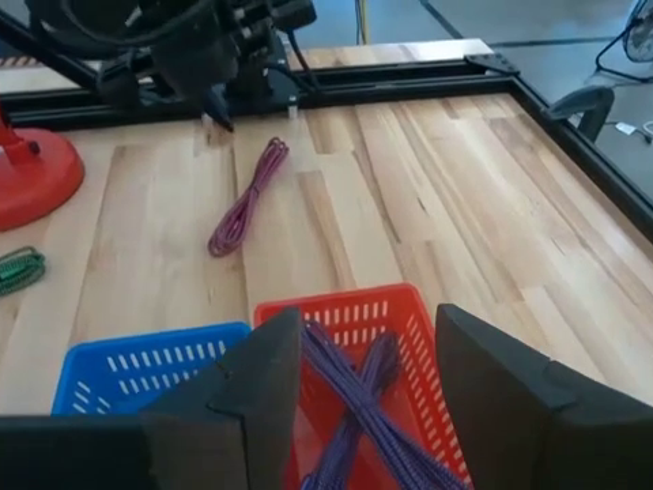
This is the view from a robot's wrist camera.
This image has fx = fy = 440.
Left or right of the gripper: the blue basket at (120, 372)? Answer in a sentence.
For the blue basket at (120, 372), it's left.
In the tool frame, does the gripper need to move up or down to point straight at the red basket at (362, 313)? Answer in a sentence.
Move down.
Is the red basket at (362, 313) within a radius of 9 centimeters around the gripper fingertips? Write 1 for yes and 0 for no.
0
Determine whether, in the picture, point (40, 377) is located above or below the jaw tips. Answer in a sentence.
Point (40, 377) appears below the jaw tips in the picture.
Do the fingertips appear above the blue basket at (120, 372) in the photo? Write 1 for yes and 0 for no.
1.
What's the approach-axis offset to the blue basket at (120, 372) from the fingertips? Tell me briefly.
Something like 14.5 centimeters.
